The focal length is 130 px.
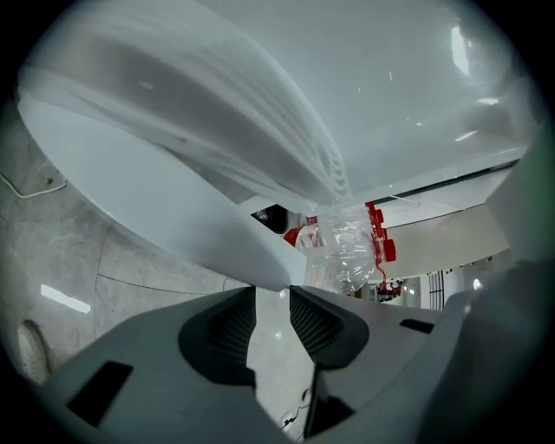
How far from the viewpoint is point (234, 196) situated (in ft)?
0.66

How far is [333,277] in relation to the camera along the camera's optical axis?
0.33 meters

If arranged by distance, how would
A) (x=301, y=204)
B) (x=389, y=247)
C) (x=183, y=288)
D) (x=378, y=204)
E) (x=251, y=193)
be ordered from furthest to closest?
(x=378, y=204) → (x=183, y=288) → (x=389, y=247) → (x=251, y=193) → (x=301, y=204)

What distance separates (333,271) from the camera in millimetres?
331

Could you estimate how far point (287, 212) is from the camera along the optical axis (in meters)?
0.44

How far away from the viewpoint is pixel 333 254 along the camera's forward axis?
0.33 m

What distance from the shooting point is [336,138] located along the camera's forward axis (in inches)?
2.93

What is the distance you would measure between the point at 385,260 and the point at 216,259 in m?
0.41

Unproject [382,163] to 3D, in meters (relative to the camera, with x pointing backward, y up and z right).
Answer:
(-0.078, 0.046, 0.083)

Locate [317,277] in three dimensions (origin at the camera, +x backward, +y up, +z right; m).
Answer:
(-0.352, -0.153, 0.125)

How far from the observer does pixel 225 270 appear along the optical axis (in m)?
0.08

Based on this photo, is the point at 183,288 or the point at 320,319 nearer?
the point at 320,319

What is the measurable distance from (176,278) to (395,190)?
0.51 metres

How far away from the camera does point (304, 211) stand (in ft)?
0.41

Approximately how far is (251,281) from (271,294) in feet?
1.95

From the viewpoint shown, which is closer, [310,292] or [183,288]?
[310,292]

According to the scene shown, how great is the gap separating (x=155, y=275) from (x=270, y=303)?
50.2 cm
